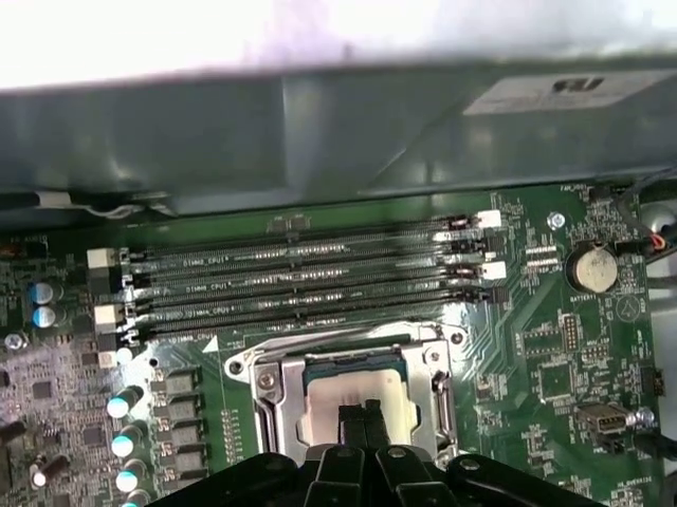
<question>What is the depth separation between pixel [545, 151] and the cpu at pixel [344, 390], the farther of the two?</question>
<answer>51mm</answer>
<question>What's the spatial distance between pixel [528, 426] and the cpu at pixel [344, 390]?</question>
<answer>88mm</answer>
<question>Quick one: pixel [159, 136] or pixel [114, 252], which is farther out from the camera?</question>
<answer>pixel [114, 252]</answer>
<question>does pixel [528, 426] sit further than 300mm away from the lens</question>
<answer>no</answer>
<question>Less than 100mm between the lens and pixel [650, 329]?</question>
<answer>no</answer>
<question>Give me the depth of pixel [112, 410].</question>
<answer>158mm</answer>
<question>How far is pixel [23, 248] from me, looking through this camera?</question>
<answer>157mm</answer>
